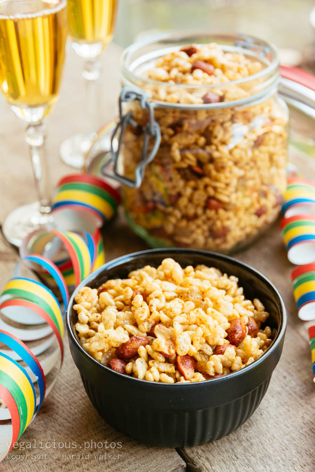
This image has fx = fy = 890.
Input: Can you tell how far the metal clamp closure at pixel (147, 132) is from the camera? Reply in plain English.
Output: I'd say 0.551 m.
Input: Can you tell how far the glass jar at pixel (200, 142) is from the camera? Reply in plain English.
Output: I'd say 0.550 m.
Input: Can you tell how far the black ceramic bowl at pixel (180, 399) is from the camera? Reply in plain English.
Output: I'd say 0.432 m.
